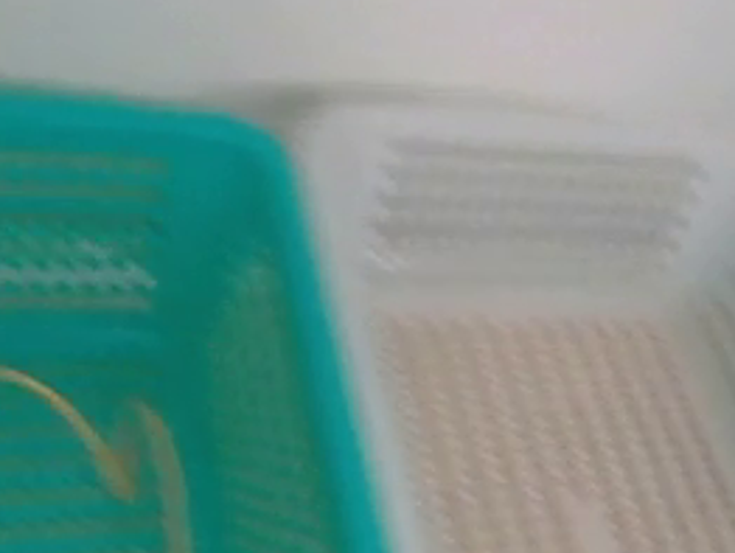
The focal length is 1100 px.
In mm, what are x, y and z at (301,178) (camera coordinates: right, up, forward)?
(-25, 38, 444)

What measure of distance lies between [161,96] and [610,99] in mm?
241

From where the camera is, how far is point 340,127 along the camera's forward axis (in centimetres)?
47.1

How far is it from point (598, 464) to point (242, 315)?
0.609 ft

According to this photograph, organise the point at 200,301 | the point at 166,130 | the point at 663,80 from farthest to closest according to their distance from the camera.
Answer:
1. the point at 663,80
2. the point at 200,301
3. the point at 166,130

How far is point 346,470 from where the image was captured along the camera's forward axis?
0.355 meters

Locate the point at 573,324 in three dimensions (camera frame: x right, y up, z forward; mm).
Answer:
(108, -25, 567)

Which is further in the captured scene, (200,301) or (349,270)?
(200,301)

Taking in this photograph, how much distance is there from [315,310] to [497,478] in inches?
5.61

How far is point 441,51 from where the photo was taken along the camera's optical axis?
0.571 metres

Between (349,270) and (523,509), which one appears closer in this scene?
(349,270)

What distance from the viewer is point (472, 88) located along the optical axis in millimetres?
591

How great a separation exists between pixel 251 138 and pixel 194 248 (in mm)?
54

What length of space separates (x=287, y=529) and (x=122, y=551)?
7.9 centimetres

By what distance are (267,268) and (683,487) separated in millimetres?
232

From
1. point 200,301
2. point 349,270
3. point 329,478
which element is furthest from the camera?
point 200,301

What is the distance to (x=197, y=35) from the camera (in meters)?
0.544

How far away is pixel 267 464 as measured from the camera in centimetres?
40.6

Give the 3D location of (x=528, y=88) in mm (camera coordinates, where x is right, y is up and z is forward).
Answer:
(88, 100, 597)

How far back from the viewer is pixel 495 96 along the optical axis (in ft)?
1.958

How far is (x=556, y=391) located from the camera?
53.4 centimetres

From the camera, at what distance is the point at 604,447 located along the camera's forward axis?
0.517 metres
